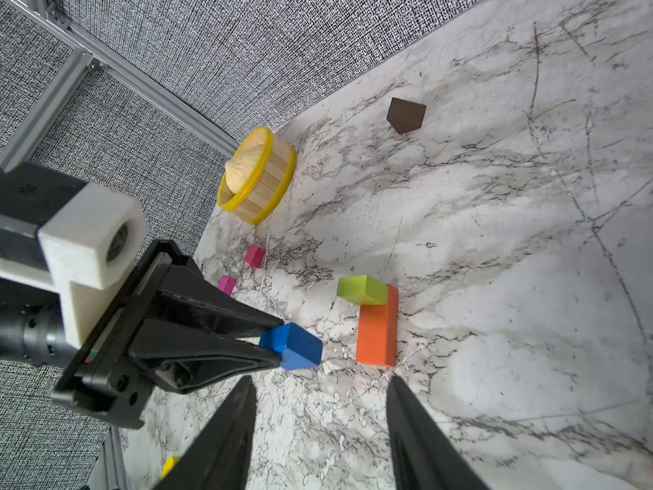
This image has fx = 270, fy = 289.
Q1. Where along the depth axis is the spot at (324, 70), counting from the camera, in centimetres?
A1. That's 50.7 cm.

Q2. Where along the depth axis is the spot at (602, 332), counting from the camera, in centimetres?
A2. That's 14.7 cm.

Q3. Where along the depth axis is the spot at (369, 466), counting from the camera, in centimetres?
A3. That's 20.4 cm.

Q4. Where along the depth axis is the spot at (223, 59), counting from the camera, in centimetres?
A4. That's 56.5 cm.

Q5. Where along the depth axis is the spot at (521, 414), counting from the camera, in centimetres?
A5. That's 15.7 cm.

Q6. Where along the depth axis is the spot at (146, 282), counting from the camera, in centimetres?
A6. That's 17.0 cm.

